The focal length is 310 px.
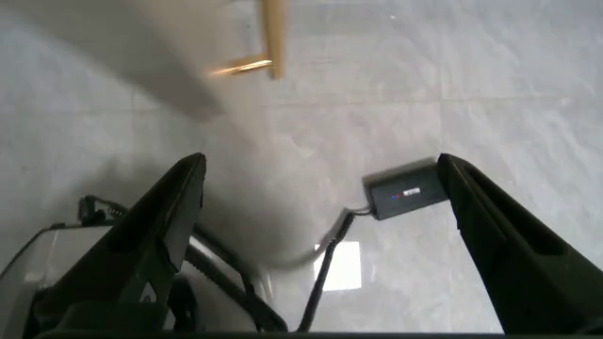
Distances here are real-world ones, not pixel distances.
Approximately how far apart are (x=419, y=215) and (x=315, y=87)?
416mm

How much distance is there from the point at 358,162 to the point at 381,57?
280 millimetres

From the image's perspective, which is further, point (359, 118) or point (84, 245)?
point (359, 118)

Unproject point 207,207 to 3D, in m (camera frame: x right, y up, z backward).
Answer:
(-0.229, -0.098, -0.762)

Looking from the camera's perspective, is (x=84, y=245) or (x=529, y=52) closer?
(x=84, y=245)

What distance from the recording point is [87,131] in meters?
0.760

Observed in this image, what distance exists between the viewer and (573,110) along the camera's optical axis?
0.807 m

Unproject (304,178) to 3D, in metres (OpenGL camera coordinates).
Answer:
(0.011, -0.026, -0.769)

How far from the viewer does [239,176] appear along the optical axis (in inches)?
30.12

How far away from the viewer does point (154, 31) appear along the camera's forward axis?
0.774 metres

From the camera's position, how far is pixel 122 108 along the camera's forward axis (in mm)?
764

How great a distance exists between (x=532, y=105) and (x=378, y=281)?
61.2 cm

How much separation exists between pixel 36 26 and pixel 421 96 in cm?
98.4

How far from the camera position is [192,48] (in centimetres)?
77.4

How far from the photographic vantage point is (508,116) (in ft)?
2.632

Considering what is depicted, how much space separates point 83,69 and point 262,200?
0.554 m

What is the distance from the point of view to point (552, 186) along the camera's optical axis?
2.628 ft

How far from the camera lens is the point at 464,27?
32.64 inches

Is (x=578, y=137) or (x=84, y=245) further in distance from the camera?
(x=578, y=137)

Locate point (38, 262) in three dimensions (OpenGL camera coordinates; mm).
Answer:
(-439, -158, -512)

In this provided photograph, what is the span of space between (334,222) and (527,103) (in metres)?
0.596
